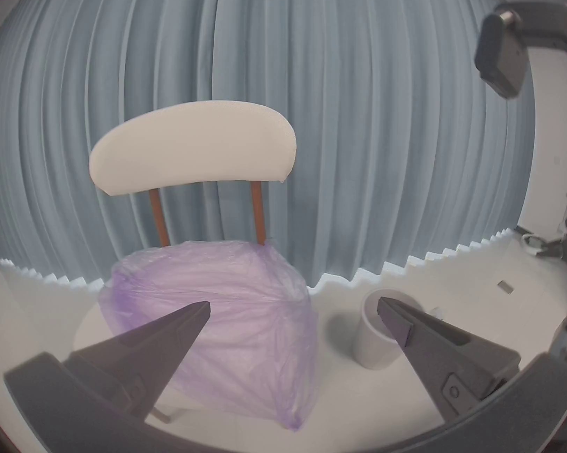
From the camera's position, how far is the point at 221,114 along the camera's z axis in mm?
350

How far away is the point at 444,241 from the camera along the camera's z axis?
977 mm

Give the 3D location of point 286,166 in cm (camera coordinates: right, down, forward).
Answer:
(0.6, -12.1, 35.7)

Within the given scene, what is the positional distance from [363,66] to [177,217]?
93.3 centimetres

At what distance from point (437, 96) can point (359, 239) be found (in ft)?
2.614

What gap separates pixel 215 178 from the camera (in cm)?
41.0

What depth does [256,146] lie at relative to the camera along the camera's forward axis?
0.358 m

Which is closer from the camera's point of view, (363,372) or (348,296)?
(363,372)

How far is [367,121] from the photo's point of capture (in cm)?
59.4

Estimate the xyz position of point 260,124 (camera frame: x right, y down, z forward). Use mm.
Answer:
(-48, -210, 339)

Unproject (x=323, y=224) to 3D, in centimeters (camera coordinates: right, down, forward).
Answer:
(17.5, -0.6, 77.8)

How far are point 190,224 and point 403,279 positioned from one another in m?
1.125

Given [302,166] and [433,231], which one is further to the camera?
[433,231]

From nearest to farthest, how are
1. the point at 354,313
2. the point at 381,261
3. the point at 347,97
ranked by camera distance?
the point at 347,97, the point at 354,313, the point at 381,261

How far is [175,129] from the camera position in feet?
1.158

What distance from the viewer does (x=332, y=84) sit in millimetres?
534

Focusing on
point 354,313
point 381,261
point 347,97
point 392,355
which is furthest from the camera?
point 381,261

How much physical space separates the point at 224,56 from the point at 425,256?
1.446 metres

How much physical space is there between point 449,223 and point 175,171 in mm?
1446

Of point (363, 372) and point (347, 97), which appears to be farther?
point (347, 97)

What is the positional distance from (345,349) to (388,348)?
22.5 centimetres

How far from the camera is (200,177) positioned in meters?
0.409

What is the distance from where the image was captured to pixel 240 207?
2.152 ft
